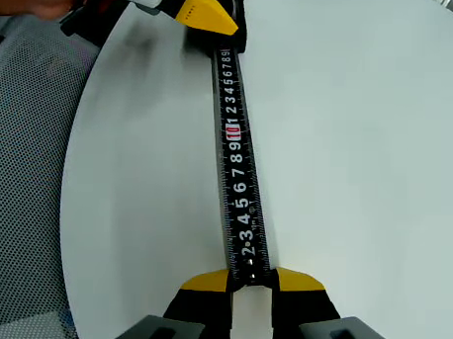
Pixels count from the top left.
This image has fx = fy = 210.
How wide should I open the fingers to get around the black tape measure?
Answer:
Approximately 0.022 m.
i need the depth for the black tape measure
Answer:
Approximately 0.118 m.
